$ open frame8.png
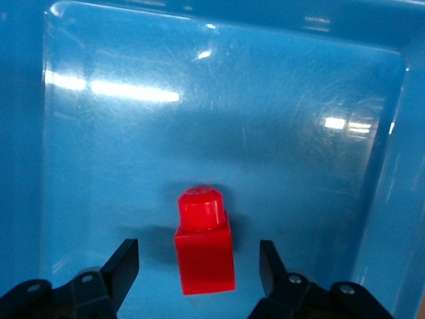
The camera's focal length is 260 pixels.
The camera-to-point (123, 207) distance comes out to 16.8 cm.
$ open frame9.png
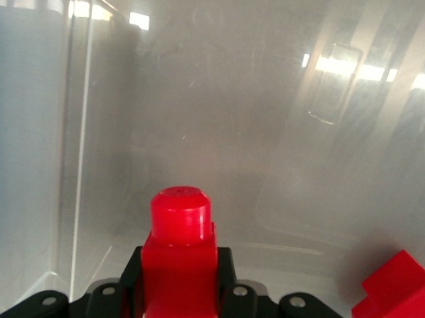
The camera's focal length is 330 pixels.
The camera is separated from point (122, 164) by 20.5 cm.
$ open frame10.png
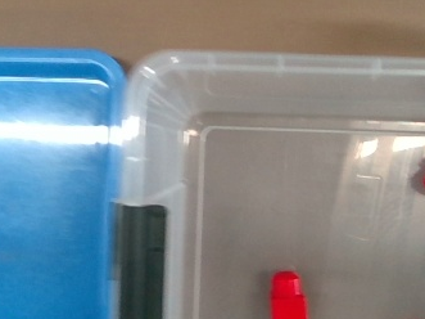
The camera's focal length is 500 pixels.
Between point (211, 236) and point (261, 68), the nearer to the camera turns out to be point (261, 68).
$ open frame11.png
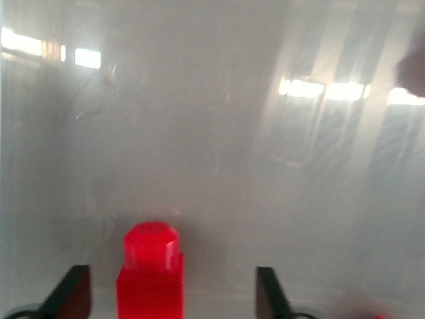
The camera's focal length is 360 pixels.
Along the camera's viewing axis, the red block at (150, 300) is 16.2 cm out.
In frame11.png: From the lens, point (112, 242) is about 19.6 cm away.
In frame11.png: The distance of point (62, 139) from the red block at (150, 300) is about 9.1 cm.
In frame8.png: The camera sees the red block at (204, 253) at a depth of 14.1 cm.
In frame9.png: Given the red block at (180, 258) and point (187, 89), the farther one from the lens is point (187, 89).
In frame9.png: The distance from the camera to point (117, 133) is 19.9 cm.
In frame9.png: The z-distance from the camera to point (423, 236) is 21.8 cm.
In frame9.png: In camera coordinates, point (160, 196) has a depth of 14.5 cm.
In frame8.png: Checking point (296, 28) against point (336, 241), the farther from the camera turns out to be point (336, 241).
